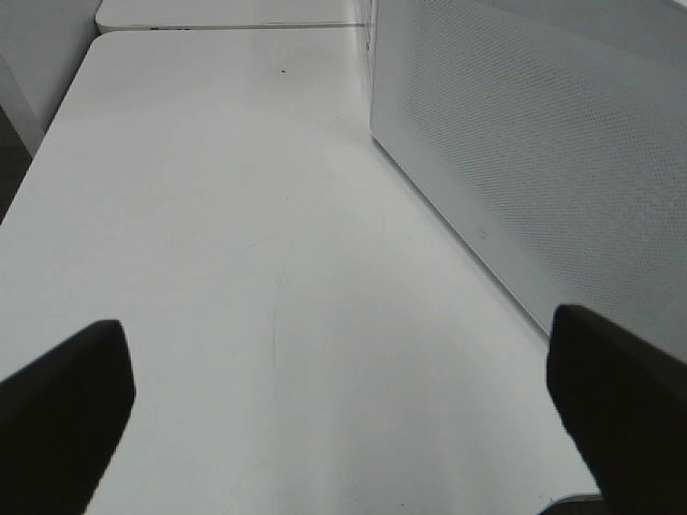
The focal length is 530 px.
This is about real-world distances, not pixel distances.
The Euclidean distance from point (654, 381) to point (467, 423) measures 298 millimetres.
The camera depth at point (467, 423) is 363 millimetres.
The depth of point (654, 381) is 86 millimetres.
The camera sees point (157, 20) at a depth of 707 millimetres.
